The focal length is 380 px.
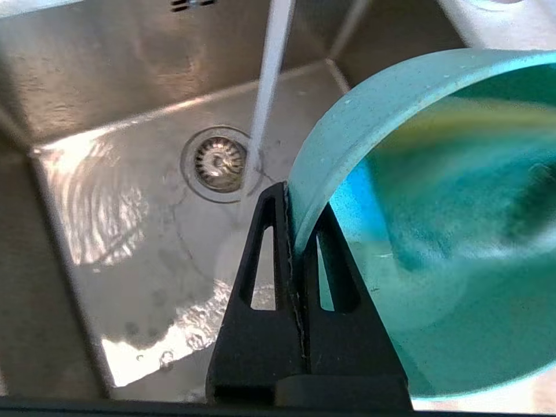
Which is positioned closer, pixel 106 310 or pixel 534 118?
pixel 534 118

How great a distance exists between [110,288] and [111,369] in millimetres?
92

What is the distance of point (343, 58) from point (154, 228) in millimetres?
373

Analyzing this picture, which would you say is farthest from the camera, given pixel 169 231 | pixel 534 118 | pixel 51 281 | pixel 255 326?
pixel 169 231

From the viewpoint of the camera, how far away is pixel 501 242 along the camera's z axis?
161 millimetres

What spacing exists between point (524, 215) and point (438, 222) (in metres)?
0.031

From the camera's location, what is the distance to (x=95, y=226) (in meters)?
0.456

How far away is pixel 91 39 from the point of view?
35.5 cm

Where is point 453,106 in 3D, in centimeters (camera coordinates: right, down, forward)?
(6.2, -3.6, 13.9)

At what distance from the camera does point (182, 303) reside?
0.465m

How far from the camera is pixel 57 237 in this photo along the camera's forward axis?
0.437 metres

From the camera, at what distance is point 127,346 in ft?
1.410

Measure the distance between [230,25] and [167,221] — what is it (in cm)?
24.9

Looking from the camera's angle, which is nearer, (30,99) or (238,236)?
(30,99)

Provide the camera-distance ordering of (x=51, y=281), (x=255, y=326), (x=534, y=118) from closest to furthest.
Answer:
1. (x=255, y=326)
2. (x=534, y=118)
3. (x=51, y=281)

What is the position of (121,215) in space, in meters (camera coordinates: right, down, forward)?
(-0.200, 0.009, 0.469)

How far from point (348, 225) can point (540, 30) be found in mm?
442

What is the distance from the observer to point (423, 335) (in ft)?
0.514

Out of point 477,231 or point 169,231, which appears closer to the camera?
point 477,231

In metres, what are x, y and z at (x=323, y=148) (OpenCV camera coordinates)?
(0.013, -0.017, 0.112)

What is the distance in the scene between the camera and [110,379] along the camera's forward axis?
41.4 cm

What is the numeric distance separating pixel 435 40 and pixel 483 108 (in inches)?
13.90

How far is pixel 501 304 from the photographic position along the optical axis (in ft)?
0.502
